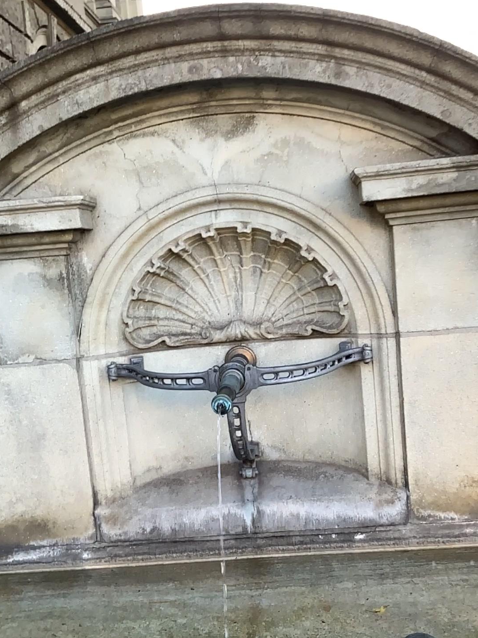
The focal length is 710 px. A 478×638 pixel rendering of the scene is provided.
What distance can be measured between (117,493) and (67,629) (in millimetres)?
437

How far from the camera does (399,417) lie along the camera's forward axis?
78.1 inches

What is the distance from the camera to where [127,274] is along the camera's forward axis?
6.68 ft

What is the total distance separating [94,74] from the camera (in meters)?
1.84

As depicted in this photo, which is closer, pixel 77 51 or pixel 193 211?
pixel 77 51

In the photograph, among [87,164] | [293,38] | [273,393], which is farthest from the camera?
[273,393]

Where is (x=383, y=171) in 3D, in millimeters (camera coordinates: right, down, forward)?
(379, -388, 1867)

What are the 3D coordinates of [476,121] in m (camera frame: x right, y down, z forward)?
(0.58, -0.49, 1.75)

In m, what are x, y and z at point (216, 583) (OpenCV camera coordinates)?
(-0.07, 0.79, 2.08)

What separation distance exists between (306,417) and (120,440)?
0.56 metres

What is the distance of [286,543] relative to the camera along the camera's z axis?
80.2 inches

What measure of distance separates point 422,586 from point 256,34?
4.89ft

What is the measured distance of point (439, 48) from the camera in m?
1.84

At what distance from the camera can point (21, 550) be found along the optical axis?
211 cm

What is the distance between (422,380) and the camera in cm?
196

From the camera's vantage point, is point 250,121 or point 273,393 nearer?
point 250,121

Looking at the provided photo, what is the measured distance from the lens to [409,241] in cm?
191

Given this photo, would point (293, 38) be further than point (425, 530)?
No

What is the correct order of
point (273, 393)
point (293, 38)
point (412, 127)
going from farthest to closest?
point (273, 393)
point (412, 127)
point (293, 38)

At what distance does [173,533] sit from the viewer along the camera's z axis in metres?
2.07

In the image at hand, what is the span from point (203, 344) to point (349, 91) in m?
0.82

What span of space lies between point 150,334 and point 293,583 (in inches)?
33.2

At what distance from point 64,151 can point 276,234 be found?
2.04 ft
